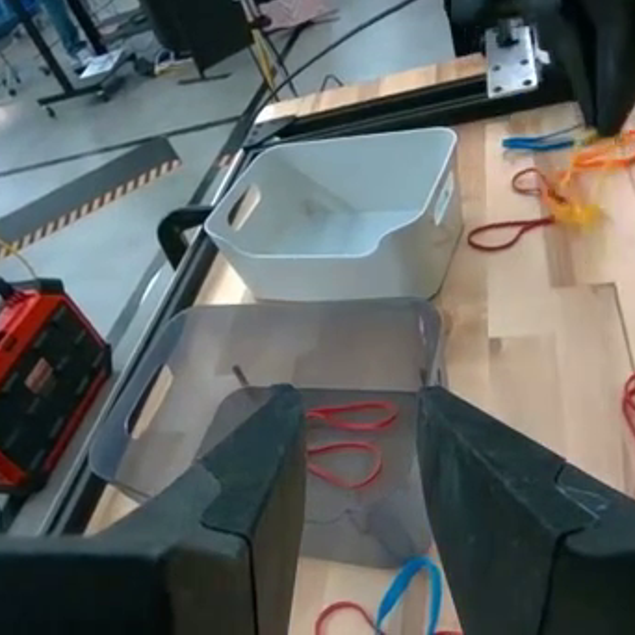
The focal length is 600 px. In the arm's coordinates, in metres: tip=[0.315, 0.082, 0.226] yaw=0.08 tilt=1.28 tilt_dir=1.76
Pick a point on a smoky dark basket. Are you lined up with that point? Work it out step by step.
Smoky dark basket: at (349, 353)
Where the gripper would land if lowered vertically: below the picture
Error right in the picture ≈ -0.048 m
Error up in the picture ≈ 0.231 m
Picture right, in the arm's axes = (cos(yaw), sin(yaw)) = (cos(0.08), sin(0.08)) = (0.997, 0.080)
Picture up, in the arm's axes = (-sin(yaw), cos(yaw)) = (-0.080, 0.997)
Move = error right × picture right + error up × picture up = -0.048 × (0.997, 0.080) + 0.231 × (-0.080, 0.997) = (-0.066, 0.226) m
Goal = tip + move = (0.315, 0.082) + (-0.066, 0.226) = (0.249, 0.308) m
Distance to move = √((-0.066)² + 0.226²) = 0.235 m
Lined up (within 0.02 m)? 0.235 ≥ 0.02, so no
